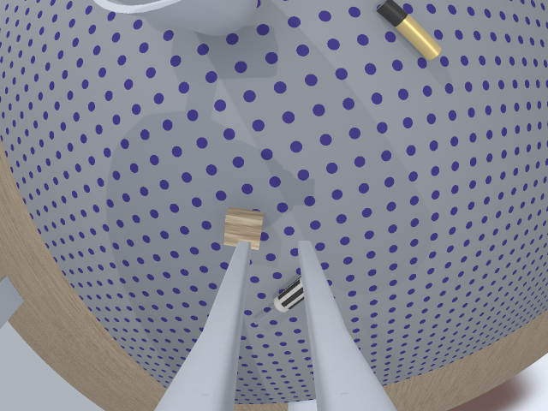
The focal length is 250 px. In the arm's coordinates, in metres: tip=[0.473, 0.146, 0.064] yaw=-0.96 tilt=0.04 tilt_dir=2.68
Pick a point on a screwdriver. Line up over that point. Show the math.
Screwdriver: pixel (287, 299)
Where the gripper would land: (277, 202)
Gap right in the picture ≈ 0.008 m
Gap up in the picture ≈ -0.084 m
Picture right, in the arm's axes = (cos(yaw), sin(yaw)) = (cos(-0.96), sin(-0.96)) = (0.574, -0.819)
Picture up, in the arm's axes = (-sin(yaw), cos(yaw)) = (0.819, 0.574)
Move = gap right * picture right + gap up * picture up = 0.008 * (0.574, -0.819) + (-0.084) * (0.819, 0.574) = (-0.064, -0.055) m
New position = tip + move = (0.473, 0.146) + (-0.064, -0.055) = (0.409, 0.091) m
Length of the move = sqrt((-0.064)^2 + (-0.055)^2) = 0.084 m
Lined up already (within 0.02 m)? 0.084 >= 0.02, so no
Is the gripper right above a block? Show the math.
Block: pixel (243, 227)
Where the gripper would land: (277, 202)
Gap right in the picture ≈ -0.025 m
Gap up in the picture ≈ -0.013 m
Picture right, in the arm's axes = (cos(yaw), sin(yaw)) = (cos(-0.96), sin(-0.96)) = (0.574, -0.819)
Picture up, in the arm's axes = (-sin(yaw), cos(yaw)) = (0.819, 0.574)
Move = gap right * picture right + gap up * picture up = -0.025 * (0.574, -0.819) + (-0.013) * (0.819, 0.574) = (-0.025, 0.013) m
New position = tip + move = (0.473, 0.146) + (-0.025, 0.013) = (0.448, 0.159) m
Length of the move = sqrt((-0.025)^2 + 0.013^2) = 0.028 m
Lined up (within 0.02 m)? 0.028 >= 0.02, so no
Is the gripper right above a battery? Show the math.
Battery: pixel (409, 29)
Where the gripper would land: (277, 202)
Gap right in the picture ≈ 0.086 m
Gap up in the picture ≈ 0.129 m
Picture right, in the arm's axes = (cos(yaw), sin(yaw)) = (cos(-0.96), sin(-0.96)) = (0.574, -0.819)
Picture up, in the arm's axes = (-sin(yaw), cos(yaw)) = (0.819, 0.574)
Move = gap right * picture right + gap up * picture up = 0.086 * (0.574, -0.819) + 0.129 * (0.819, 0.574) = (0.155, 0.004) m
New position = tip + move = (0.473, 0.146) + (0.155, 0.004) = (0.628, 0.150) m
Length of the move = sqrt(0.155^2 + 0.004^2) = 0.155 m
Lined up (within 0.02 m)? 0.155 >= 0.02, so no
